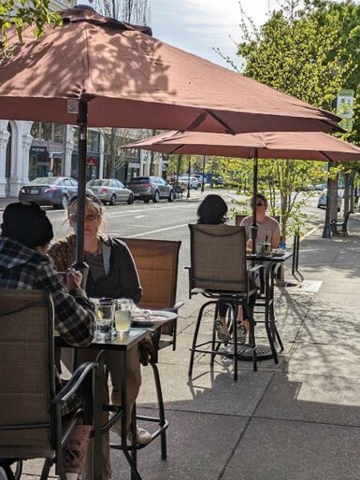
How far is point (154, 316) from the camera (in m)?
4.340
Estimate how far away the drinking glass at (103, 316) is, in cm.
375.2
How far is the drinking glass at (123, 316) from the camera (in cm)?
381.6
